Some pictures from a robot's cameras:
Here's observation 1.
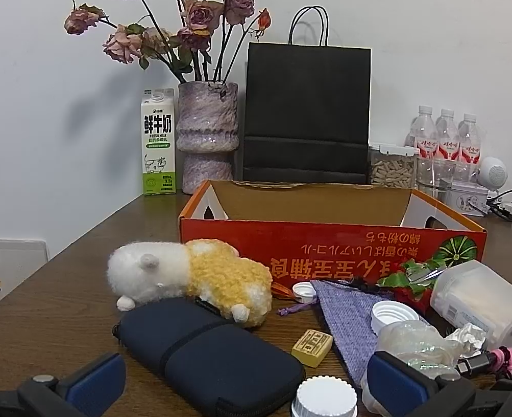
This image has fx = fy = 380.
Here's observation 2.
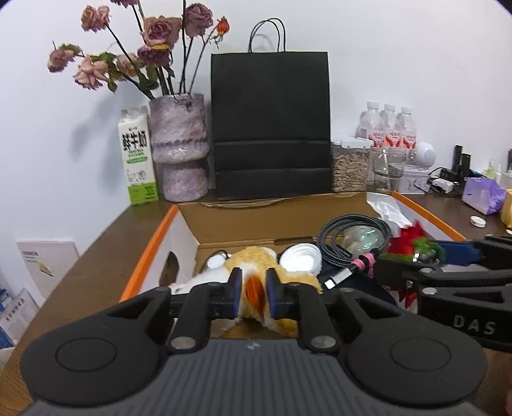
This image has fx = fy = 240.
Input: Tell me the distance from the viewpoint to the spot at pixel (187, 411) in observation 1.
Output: ~20.8 centimeters
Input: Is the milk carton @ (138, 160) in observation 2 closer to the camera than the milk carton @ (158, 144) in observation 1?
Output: yes
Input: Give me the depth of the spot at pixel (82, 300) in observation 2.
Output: ~23.0 centimeters
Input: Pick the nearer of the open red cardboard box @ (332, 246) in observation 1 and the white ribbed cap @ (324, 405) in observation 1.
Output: the white ribbed cap
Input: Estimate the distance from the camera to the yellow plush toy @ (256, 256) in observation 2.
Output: ~21.3 centimeters
